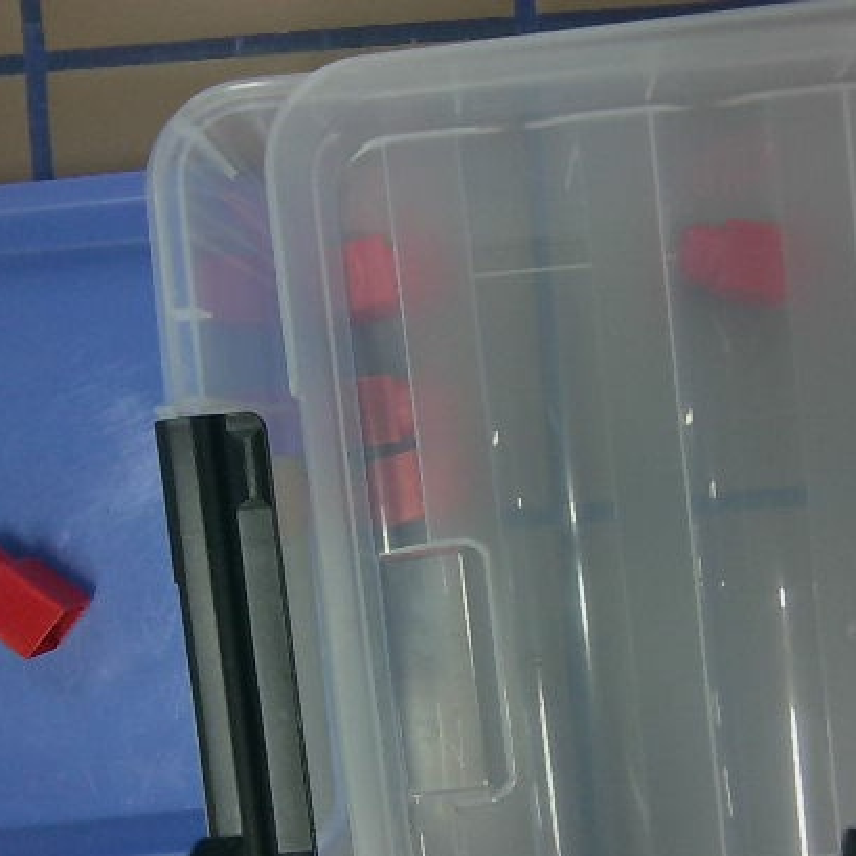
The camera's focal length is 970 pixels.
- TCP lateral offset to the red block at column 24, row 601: left: 22 cm
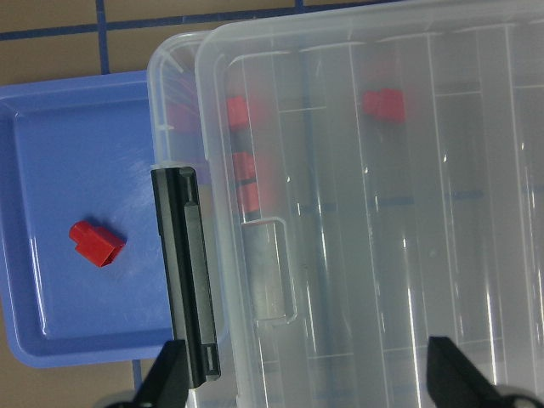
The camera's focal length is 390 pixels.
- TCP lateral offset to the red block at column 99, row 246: left: 22 cm
